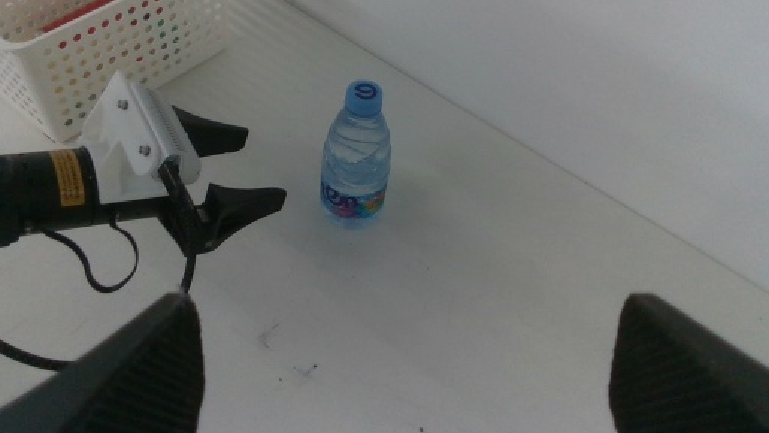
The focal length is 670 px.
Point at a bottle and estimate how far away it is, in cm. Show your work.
Position in the image: (357, 151)
Opposite edges: (324, 151), (390, 157)
Span in the image = √((390 − 324)² + (157 − 151)²) = 66 px
Physical span ≈ 5.9 cm
Distance = focal length × physical span / span in the image = 670 × 5.9 / 66 = 59.9 cm
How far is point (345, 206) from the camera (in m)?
0.64
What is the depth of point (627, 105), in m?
0.66
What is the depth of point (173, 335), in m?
0.10
